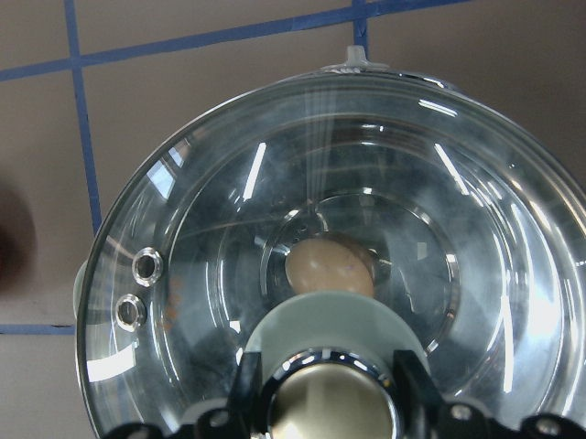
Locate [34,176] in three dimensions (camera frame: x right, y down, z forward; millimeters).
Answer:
(-241, -36, 385)

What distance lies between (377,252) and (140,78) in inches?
9.49

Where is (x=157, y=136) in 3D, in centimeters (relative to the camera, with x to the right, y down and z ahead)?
(-11.7, -6.7, 35.3)

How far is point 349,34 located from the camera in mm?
311

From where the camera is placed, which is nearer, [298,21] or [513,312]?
[513,312]

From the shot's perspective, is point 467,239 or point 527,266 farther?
point 467,239

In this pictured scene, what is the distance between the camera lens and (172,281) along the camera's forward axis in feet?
0.816

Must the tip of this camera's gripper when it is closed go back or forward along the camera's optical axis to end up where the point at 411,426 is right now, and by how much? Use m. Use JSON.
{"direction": "back", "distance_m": 0.028}

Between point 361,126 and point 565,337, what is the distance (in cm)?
14.1

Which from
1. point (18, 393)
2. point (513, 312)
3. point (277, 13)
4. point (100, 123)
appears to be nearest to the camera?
point (513, 312)

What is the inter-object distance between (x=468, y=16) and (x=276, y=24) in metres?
0.138

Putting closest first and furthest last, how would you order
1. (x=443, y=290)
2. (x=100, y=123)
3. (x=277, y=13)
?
(x=443, y=290) < (x=277, y=13) < (x=100, y=123)

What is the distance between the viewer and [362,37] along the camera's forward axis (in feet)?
1.015

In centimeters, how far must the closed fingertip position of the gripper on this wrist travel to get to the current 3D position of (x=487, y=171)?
12.2

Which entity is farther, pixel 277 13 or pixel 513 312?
pixel 277 13

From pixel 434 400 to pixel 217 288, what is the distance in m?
0.178

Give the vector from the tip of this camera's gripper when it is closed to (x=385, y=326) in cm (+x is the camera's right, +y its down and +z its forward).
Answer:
(2.2, -1.9, 0.0)

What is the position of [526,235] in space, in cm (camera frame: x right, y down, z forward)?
(11.2, 0.9, 20.8)

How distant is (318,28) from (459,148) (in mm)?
167

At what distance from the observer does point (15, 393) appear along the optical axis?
0.417 m

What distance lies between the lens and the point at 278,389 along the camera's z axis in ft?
0.452

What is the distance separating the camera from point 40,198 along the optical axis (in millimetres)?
386

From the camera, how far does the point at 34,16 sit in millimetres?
367

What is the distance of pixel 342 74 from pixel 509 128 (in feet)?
0.252

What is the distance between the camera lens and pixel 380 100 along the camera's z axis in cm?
20.3

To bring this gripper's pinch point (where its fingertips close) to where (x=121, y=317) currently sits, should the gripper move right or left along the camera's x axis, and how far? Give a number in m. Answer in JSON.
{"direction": "left", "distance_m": 0.105}

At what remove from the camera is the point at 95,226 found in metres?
0.376
